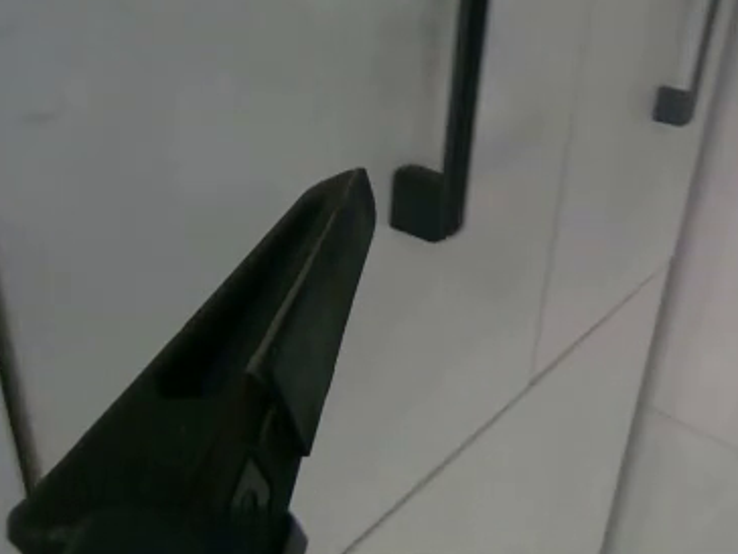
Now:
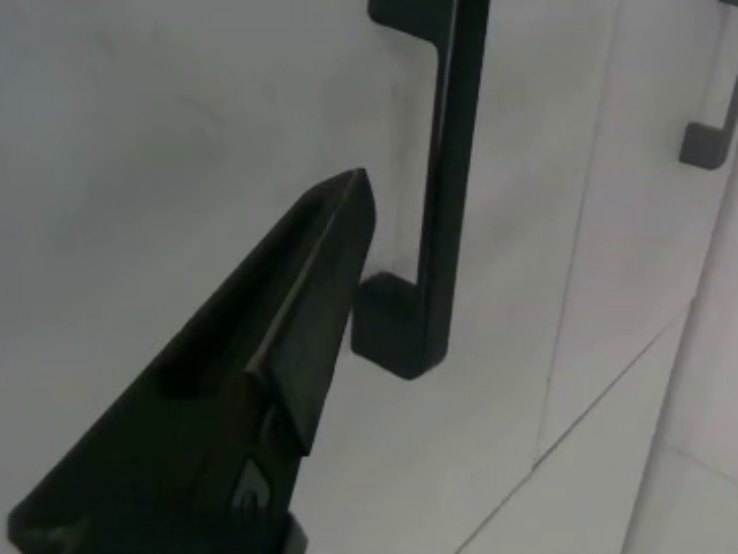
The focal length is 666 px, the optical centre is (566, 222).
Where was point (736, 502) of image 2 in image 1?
[728, 470]
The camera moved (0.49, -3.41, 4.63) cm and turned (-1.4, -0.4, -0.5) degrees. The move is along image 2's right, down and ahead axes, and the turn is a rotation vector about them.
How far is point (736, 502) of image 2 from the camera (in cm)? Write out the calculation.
Same point in image 1: (728, 470)
Lens distortion: small
Corrected for the turn = (728, 470) rotated by (1.4, 0.4, 0.5) degrees = (729, 453)
Disparity in y = 453 - 502 = -49 px
Pixels from centre = 453 - 222 = 231 px
Depth = (focal length * move down - pixels from centre * move ahead) / disparity = (666 * (-3.41) - 231 * 4.63) / (-49) = (-2271.06 - 1069.53) / (-49) = -3340.59 / (-49) = 68.2 cm
